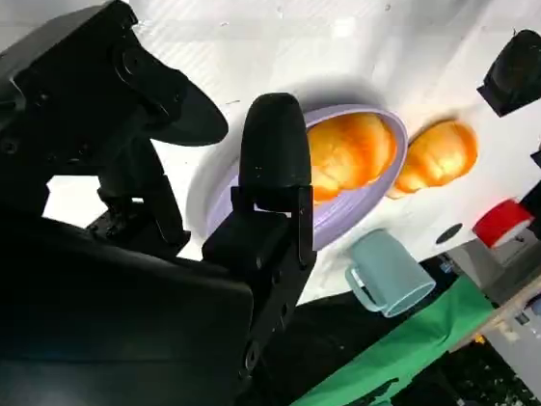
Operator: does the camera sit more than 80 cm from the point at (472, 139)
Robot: no
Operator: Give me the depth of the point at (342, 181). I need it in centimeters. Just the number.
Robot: 27.9
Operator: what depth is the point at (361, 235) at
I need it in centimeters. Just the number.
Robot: 49.6
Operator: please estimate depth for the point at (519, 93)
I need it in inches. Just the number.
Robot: 8.8
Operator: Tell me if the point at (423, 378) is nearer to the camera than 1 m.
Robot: no
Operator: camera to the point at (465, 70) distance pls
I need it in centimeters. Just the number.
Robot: 33.3
